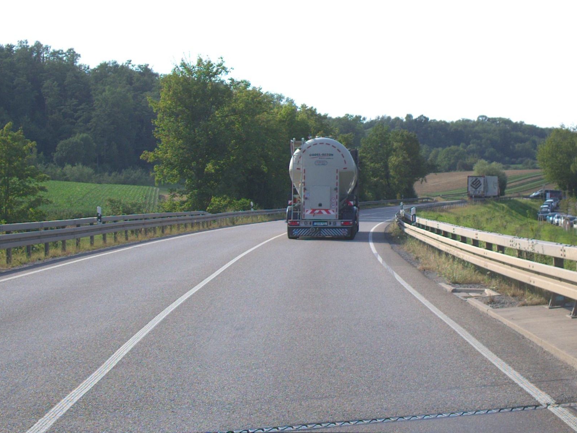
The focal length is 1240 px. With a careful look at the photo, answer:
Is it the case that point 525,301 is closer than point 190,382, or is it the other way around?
point 190,382

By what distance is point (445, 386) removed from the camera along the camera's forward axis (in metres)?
10.3

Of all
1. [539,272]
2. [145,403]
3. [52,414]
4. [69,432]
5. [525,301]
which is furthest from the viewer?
[525,301]

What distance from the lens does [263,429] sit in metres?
8.40

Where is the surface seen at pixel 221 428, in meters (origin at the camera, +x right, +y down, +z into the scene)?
(-0.45, 1.43, 8.40)

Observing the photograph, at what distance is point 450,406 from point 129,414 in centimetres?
241

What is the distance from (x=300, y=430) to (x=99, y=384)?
2556 mm

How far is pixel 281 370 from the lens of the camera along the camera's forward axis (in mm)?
11361

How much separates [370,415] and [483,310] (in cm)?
876

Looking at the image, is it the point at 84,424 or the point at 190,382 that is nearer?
the point at 84,424

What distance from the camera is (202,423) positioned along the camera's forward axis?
28.1 feet

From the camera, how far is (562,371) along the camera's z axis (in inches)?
447

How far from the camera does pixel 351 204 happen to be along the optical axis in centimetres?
4639

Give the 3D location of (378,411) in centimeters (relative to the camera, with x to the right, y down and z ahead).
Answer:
(66, 143, 916)

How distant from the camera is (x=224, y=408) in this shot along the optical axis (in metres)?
9.35

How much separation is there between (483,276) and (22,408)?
14505 mm

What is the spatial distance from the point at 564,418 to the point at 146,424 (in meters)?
3.00

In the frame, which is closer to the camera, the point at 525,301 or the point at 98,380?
the point at 98,380

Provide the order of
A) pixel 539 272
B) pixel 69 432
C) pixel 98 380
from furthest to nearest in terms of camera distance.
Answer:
pixel 539 272, pixel 98 380, pixel 69 432

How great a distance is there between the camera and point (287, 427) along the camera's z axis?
843 cm

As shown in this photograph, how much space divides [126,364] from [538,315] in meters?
6.21

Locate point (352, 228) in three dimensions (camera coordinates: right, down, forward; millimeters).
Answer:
(2318, 422, 45008)

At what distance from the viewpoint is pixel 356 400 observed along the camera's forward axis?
9681 mm
